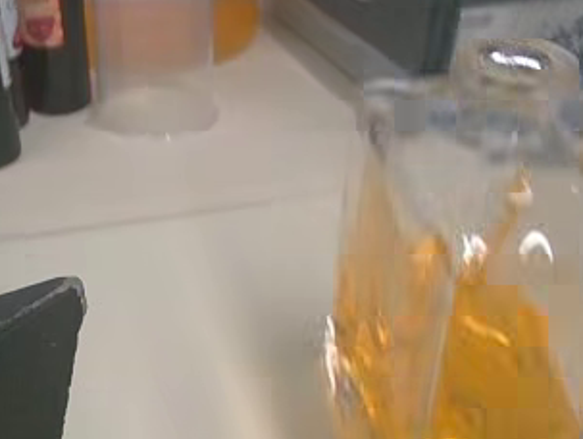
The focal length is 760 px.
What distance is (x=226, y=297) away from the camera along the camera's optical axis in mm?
315

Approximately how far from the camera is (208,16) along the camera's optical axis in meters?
0.401

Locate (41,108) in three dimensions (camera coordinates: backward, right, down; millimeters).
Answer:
(-419, -140, -62)

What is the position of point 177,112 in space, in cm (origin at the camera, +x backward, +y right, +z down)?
(-41.3, -6.2, -5.8)

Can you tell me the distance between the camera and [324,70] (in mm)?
495

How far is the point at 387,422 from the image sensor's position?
20.8 cm

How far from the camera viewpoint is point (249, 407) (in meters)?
0.266

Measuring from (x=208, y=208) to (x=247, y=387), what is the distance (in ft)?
0.404

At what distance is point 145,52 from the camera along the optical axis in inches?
15.12

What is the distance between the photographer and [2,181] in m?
0.384

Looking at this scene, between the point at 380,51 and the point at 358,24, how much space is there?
2.5cm

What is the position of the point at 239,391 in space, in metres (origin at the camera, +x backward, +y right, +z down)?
(-0.272, -0.019, 0.062)

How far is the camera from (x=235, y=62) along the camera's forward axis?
0.516 m

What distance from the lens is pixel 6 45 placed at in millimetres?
375
